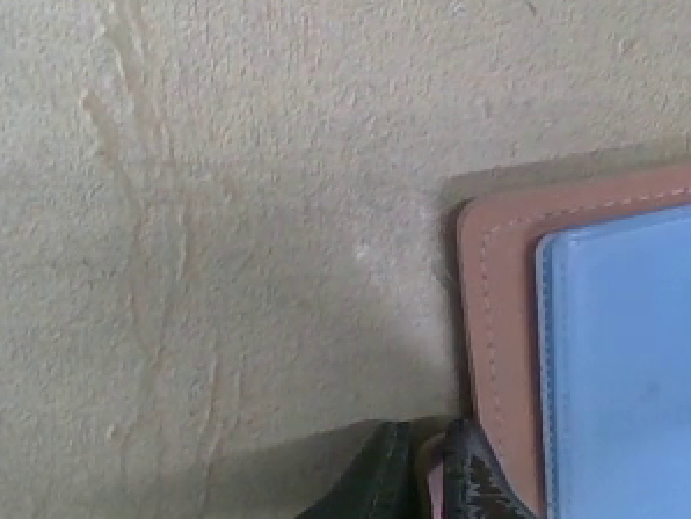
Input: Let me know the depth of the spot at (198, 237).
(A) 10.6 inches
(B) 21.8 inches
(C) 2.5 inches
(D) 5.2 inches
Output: D
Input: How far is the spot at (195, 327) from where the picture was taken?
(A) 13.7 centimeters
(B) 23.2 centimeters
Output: A
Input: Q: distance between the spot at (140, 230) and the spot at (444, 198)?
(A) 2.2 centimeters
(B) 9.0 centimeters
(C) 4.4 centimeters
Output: C
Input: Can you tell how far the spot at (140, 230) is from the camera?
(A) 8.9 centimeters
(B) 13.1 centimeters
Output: B
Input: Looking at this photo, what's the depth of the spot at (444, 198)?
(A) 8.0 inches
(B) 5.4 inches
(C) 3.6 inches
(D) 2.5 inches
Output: B
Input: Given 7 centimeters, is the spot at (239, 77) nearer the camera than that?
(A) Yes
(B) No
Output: B
